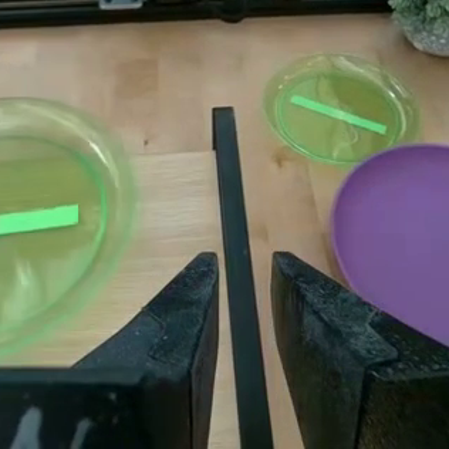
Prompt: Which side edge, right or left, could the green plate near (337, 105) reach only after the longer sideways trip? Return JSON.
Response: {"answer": "left"}

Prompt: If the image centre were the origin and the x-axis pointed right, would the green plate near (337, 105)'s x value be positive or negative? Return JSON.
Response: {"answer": "positive"}

